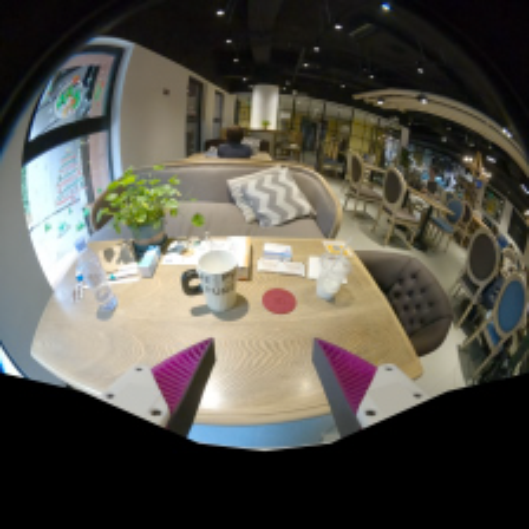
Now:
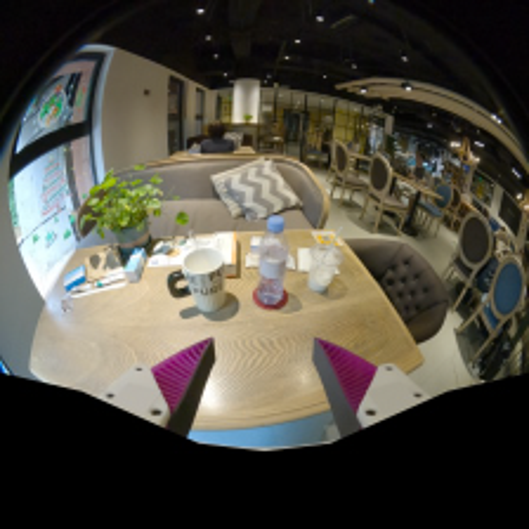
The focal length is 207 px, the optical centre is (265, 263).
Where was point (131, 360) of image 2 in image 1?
[138, 352]
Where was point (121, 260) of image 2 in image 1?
[135, 256]
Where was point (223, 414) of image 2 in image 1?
[225, 410]
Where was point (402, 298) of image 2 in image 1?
[407, 311]
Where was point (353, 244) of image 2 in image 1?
[362, 256]
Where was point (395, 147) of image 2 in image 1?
[410, 160]
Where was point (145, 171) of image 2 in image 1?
[163, 171]
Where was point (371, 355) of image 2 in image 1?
[373, 363]
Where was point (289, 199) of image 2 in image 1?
[303, 208]
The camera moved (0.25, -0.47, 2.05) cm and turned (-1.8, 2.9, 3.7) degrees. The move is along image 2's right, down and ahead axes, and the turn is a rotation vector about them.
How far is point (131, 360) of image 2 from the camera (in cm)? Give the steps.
Same point in image 1: (138, 352)
Lens distortion: too large to triangulate
Estimated depth ≈ 33.8 cm
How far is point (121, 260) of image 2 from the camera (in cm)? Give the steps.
Same point in image 1: (135, 256)
Lens distortion: too large to triangulate
Estimated depth ≈ 57.2 cm
